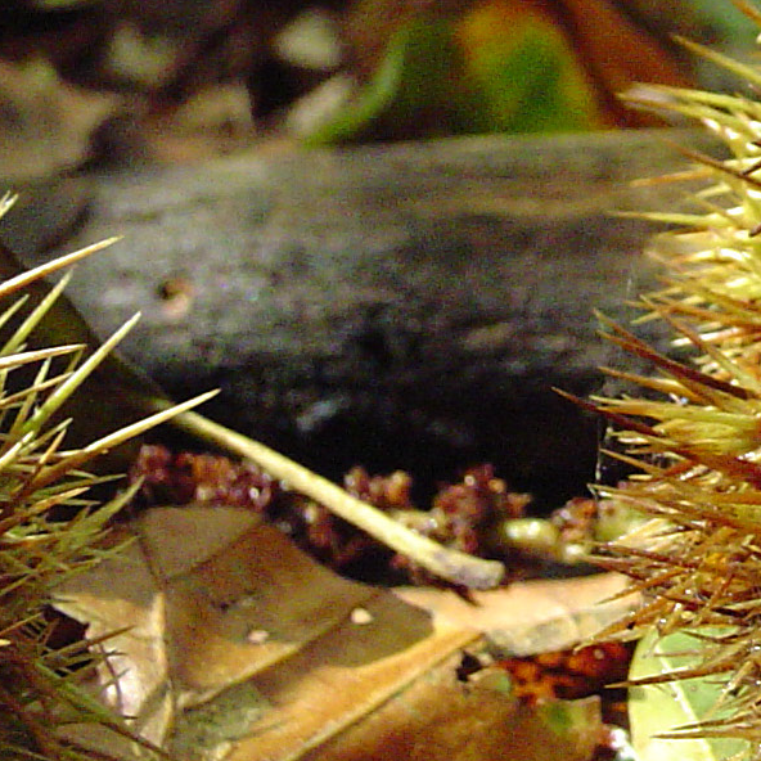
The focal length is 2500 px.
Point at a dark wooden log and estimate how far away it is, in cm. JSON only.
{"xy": [378, 293], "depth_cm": 21.8}
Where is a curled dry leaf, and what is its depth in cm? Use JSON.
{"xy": [320, 724], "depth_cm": 17.8}
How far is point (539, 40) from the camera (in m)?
0.261
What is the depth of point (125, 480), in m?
0.197
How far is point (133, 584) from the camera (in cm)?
18.4
